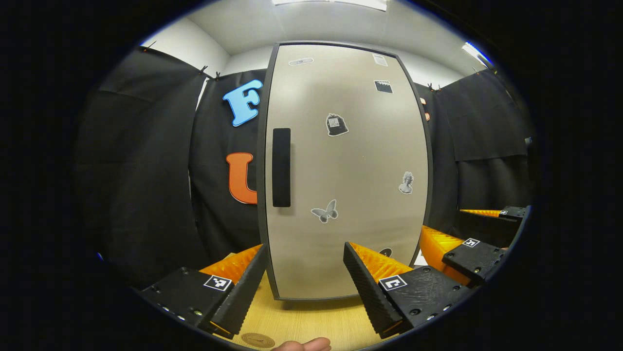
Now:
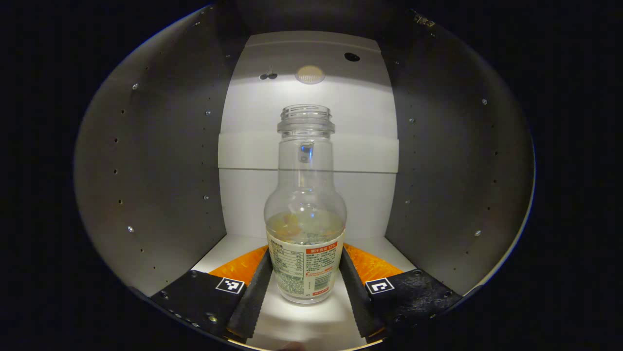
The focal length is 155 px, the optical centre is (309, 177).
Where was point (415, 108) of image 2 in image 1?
hidden
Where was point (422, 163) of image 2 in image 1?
hidden
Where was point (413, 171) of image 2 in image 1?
hidden
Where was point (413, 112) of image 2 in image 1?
hidden
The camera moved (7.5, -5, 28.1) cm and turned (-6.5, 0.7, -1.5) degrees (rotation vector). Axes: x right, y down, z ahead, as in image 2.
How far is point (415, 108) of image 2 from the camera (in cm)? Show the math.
In image 1: hidden, so can't triangulate
Estimated depth ≈ 19.2 cm
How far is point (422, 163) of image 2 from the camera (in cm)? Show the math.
In image 1: hidden, so can't triangulate
Estimated depth ≈ 19.4 cm
